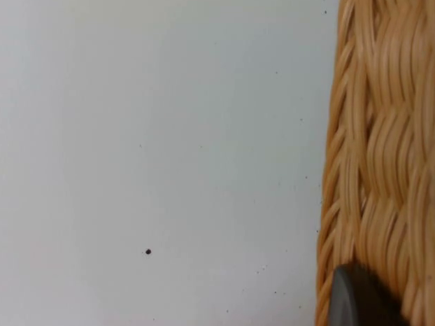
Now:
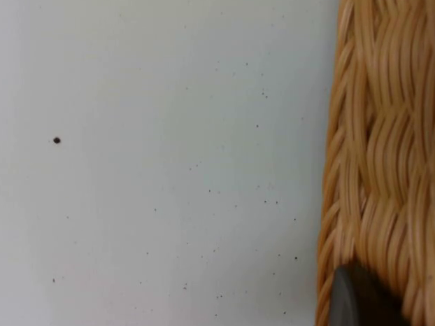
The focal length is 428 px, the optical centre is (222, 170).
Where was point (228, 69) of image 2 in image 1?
[290, 183]
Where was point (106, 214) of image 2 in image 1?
[185, 316]
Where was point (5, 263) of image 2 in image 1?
out of view
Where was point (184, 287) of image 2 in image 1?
out of view
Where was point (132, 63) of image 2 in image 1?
[210, 183]
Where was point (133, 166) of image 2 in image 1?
[208, 272]
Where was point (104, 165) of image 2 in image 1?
[185, 271]
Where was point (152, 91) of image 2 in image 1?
[225, 205]
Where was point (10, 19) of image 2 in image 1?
[117, 155]
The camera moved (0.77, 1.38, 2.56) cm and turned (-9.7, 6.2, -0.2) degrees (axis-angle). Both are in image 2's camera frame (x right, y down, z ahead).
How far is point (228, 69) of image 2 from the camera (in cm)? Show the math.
Same point in image 1: (290, 183)
Lens distortion: small
With the camera's turn undone = (290, 183) rotated by (9.7, -6.2, 0.2) degrees = (244, 111)
Parallax in y = 111 - 69 = 42 px
Pixels from centre = 111 - 170 = -59 px
Depth = (focal length * move down - pixels from centre * move ahead) / parallax = (428 * 1.38 - (-59) * 2.56) / 42 = (590.64 - (-151.04)) / 42 = 741.68 / 42 = 17.7 cm
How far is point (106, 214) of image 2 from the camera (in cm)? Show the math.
Same point in image 1: (185, 316)
Lens distortion: small
With the camera's turn undone = (185, 316) rotated by (9.7, -6.2, 0.2) degrees = (140, 240)
Parallax in x = 140 - 106 = 34 px
Pixels from centre = 140 - 222 = -82 px
Depth = (focal length * move right - pixels from centre * move ahead) / parallax = (428 * 0.77 - (-82) * 2.56) / 34 = (329.56 - (-209.92)) / 34 = 539.48 / 34 = 15.9 cm
